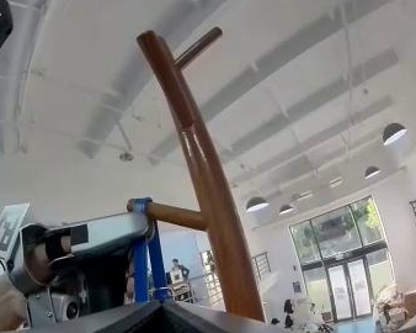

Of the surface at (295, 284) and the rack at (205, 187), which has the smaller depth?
the rack at (205, 187)
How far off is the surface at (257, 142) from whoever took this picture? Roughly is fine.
~14 feet
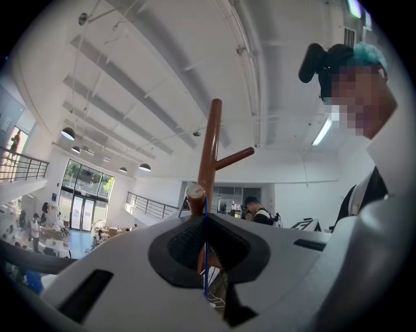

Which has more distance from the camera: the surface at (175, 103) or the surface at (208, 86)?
the surface at (175, 103)
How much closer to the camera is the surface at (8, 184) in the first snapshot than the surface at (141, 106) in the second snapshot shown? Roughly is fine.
2 feet
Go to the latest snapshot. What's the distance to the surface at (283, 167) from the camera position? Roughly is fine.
~9 feet
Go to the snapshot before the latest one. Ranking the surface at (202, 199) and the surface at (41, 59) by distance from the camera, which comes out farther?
the surface at (41, 59)
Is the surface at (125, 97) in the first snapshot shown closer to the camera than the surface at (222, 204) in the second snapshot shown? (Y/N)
Y
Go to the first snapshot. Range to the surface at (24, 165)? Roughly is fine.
~7 feet
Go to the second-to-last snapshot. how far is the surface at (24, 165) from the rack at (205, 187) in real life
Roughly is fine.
~12 feet
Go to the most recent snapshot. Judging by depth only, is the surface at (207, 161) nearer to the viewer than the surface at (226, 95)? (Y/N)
Y
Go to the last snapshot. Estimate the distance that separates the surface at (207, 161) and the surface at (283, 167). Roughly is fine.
~12 feet
